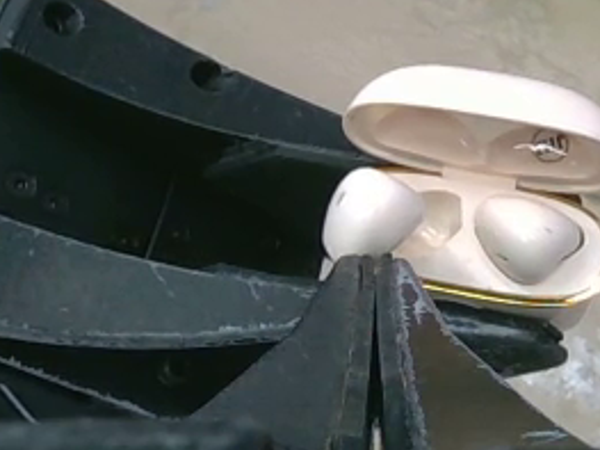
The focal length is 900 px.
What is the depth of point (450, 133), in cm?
16.7
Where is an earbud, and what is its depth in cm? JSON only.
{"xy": [521, 231], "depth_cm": 15.9}
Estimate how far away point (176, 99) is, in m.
0.186
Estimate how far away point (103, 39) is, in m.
0.185
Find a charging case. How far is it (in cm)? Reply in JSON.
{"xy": [466, 135], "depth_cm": 16.6}
